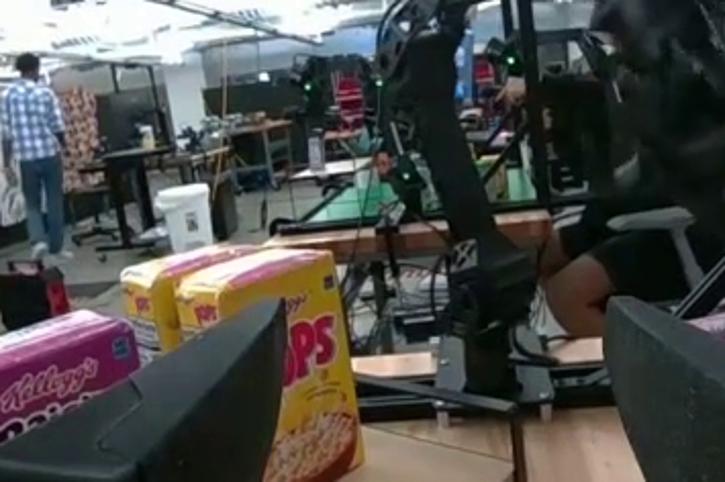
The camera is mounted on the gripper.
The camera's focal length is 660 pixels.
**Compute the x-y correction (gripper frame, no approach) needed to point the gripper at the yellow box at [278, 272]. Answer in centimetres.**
left: 6.8cm, down: 8.3cm

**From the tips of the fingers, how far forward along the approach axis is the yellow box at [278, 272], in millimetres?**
200mm

